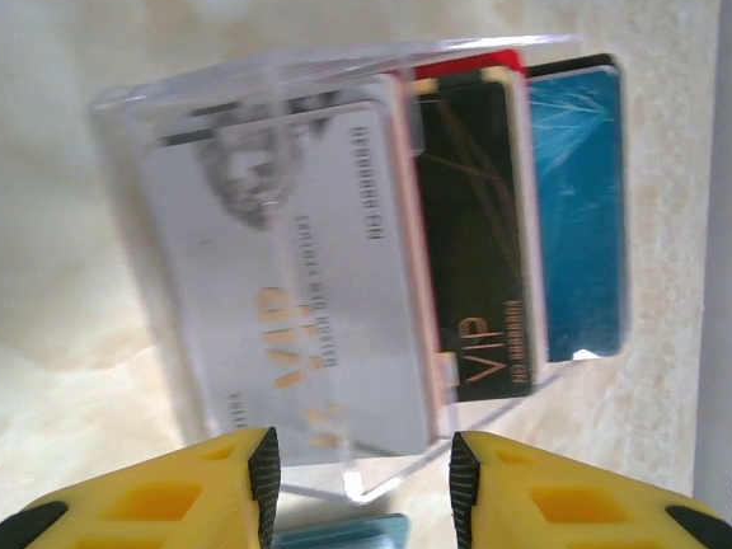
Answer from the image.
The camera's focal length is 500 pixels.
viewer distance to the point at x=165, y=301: 5.1in
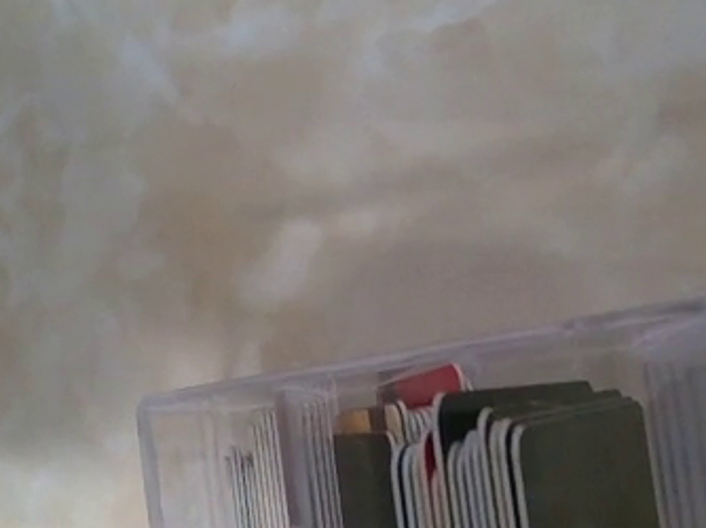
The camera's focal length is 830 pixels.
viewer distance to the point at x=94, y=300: 8.5in
